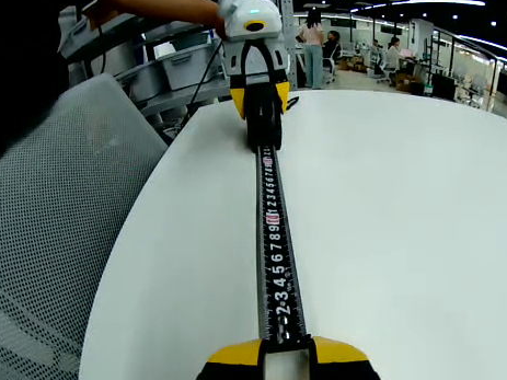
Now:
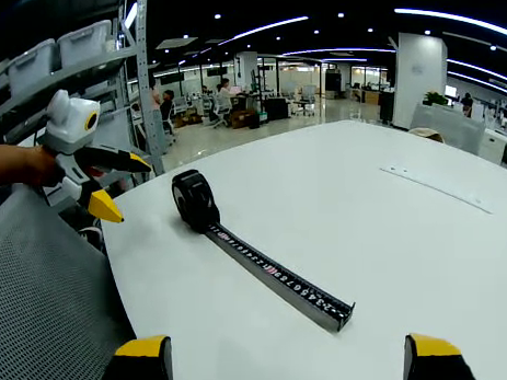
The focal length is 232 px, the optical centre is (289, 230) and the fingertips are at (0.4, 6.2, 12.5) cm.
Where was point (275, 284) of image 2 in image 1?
[262, 236]
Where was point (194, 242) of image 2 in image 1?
[239, 160]
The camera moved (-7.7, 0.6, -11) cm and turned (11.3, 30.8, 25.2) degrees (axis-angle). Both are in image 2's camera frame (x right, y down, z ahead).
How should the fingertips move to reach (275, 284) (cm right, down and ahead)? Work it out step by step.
In image 1: (262, 236)
Lens distortion: small
Corrected for the turn = (262, 236) rotated by (-11.3, -30.8, -25.2) degrees = (132, 336)
Disparity in x = 132 − 275 = -143 px
Pixels from centre = 132 − 289 = -157 px
Depth = (focal length × move right − pixels from centre × move ahead) / disparity = (232 × (-7.7) − (-157) × (-11)) / (-143) = (-1786.4 − 1727) / (-143) = -3513.4 / (-143) = 24.6 cm
Right of the camera = (x − centre x) × depth / focal length = (275 − 289) × 24.6 / 232 = -1.5 cm
Down from the camera = (y − centre y) × depth / focal length = (284 − 230) × 24.6 / 232 = 5.7 cm
Offset = (right, down, depth) − fingertips = (-1.5, 5.7, 24.6) − (0.4, 6.2, 12.5) = (-1.9, -0.5, 12.1) cm
Would closing now pinch that exact spot? no
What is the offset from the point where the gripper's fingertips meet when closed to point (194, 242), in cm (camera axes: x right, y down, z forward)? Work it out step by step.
In image 1: (239, 160)
Lens distortion: small
Corrected for the turn = (239, 160) rotated by (-11.3, -30.8, -25.2) degrees = (56, 261)
Disparity in x = 56 − 194 = -138 px
Pixels from centre = 56 − 289 = -233 px
Depth = (focal length × move right − pixels from centre × move ahead) / disparity = (232 × (-7.7) − (-233) × (-11)) / (-138) = (-1786.4 − 2563) / (-138) = -4349.4 / (-138) = 31.5 cm
Right of the camera ≈ -13.8 cm
Down from the camera ≈ 1.8 cm
Offset = (right, down, depth) − fingertips = (-13.8, 1.8, 31.5) − (0.4, 6.2, 12.5) = (-14.2, -4.4, 19.0) cm
Would closing now pinch that exact spot? no
